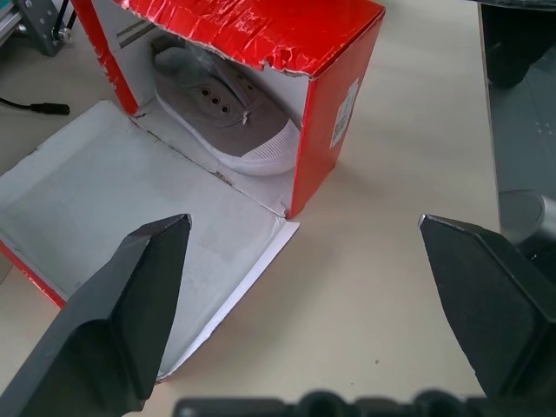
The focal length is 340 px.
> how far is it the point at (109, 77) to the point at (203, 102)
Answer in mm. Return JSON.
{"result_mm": 84}
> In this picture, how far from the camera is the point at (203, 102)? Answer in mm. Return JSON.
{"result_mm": 297}
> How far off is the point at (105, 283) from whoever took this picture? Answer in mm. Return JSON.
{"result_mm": 66}
